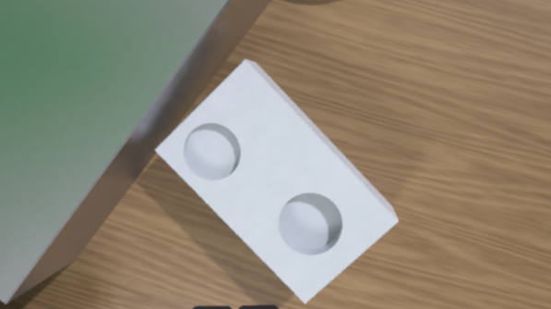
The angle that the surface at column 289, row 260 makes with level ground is 0°.
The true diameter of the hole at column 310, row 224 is 29 millimetres.
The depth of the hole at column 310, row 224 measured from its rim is 10 millimetres.
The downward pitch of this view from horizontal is 80°.
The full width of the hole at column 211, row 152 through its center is 26 millimetres.
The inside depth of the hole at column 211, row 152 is 5 millimetres.
